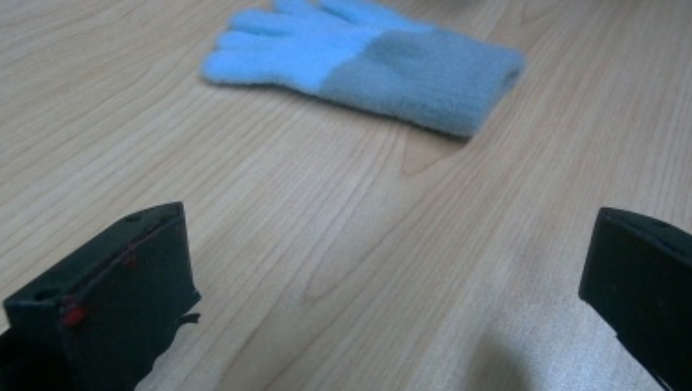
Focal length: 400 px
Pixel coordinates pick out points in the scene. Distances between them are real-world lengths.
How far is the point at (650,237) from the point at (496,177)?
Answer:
0.077 metres or so.
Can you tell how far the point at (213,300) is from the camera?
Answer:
Around 0.118 metres.
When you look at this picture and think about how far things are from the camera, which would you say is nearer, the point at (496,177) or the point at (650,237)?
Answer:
Closer: the point at (650,237)
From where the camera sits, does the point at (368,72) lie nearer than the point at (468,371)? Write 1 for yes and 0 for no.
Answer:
0
